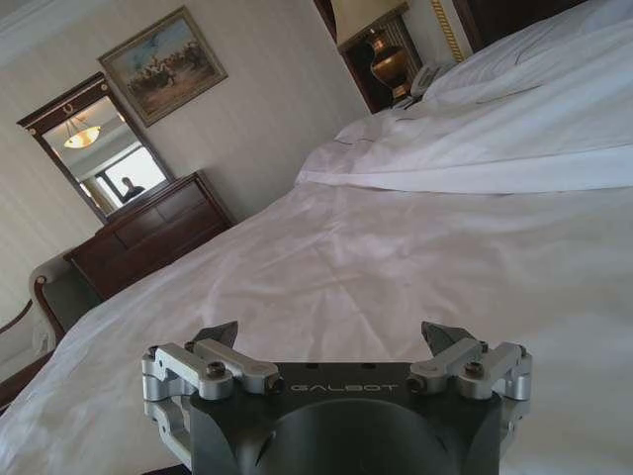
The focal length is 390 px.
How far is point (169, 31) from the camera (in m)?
3.056
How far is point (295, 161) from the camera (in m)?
3.483
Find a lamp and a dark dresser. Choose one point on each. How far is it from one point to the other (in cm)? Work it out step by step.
Lamp: pixel (84, 138), depth ≈ 309.0 cm
Dark dresser: pixel (181, 217), depth ≈ 295.1 cm
Difference in the image plane ≈ 105.5 cm
Depth difference = 309.0 − 295.1 = 13.9 cm
Total distance = √(difference in the image plane² + depth difference²) = √(105.5² + 13.9²) = 106.4 cm
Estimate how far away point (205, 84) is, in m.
3.198
